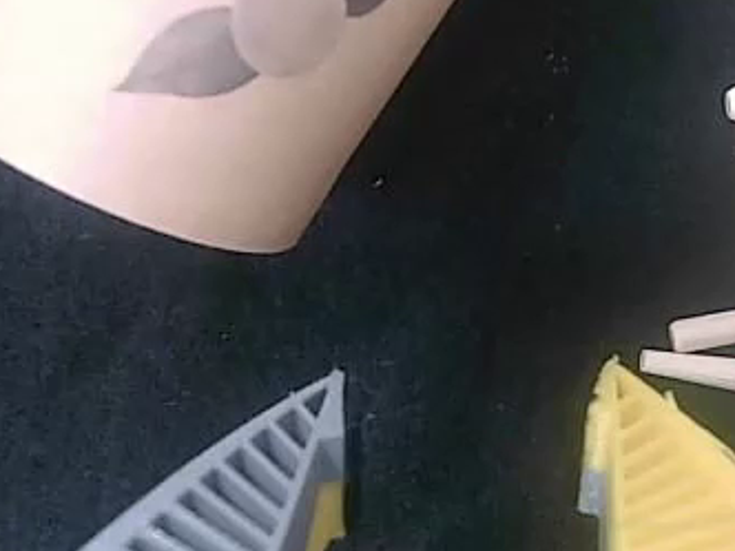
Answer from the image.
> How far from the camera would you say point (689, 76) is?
Around 0.159 m.
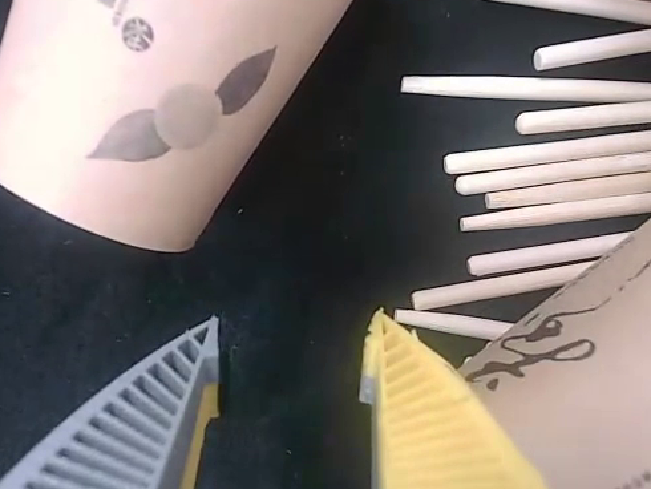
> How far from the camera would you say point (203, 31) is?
Around 0.108 m.
